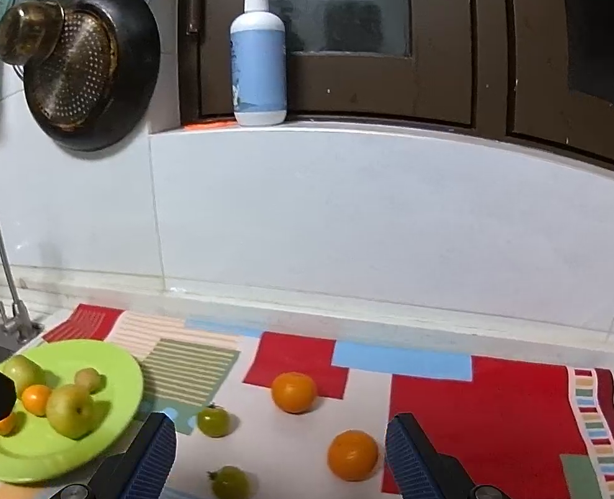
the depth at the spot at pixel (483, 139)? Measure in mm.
Roughly 388 mm.

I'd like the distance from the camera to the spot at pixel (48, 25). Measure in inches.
That's 12.6 in.

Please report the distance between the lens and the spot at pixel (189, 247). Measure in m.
Around 0.459 m.

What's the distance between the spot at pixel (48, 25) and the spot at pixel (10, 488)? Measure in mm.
Just about 491 mm.

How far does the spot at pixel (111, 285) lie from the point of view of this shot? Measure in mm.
I'd estimate 498 mm.

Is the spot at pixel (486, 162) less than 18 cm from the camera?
no

